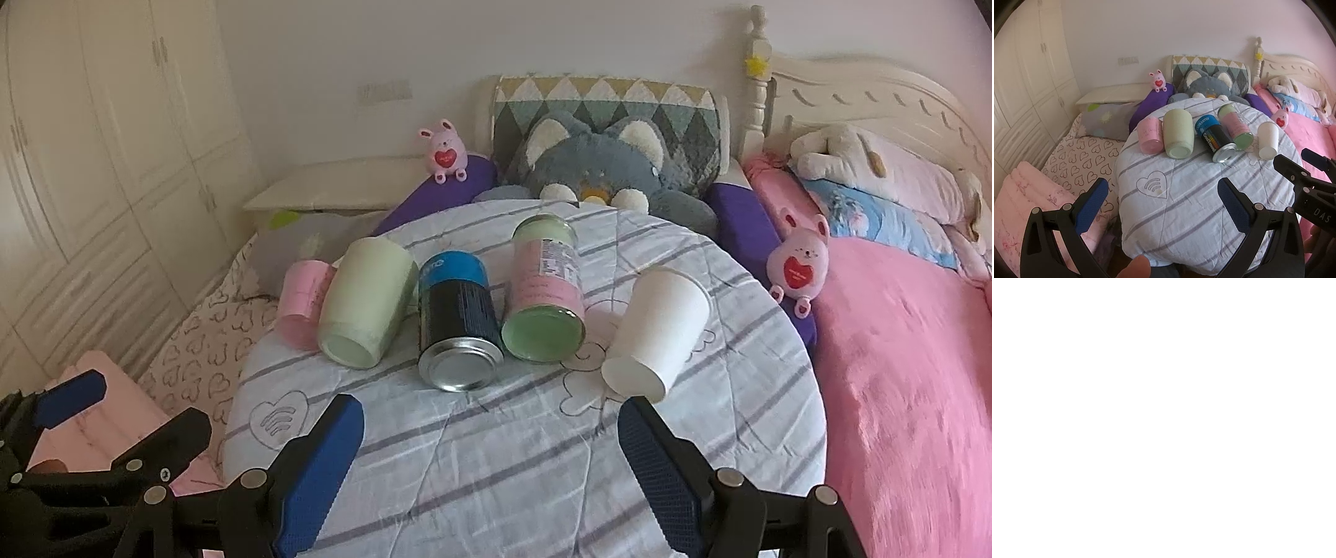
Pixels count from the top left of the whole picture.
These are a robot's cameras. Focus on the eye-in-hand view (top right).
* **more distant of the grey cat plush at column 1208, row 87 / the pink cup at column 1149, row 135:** grey cat plush
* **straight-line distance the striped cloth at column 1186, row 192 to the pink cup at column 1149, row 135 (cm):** 14.5
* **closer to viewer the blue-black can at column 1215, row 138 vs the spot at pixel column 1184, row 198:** spot at pixel column 1184, row 198
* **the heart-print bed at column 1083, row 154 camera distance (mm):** 927
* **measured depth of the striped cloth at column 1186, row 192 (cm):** 23.9
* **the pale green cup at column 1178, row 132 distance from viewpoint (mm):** 280
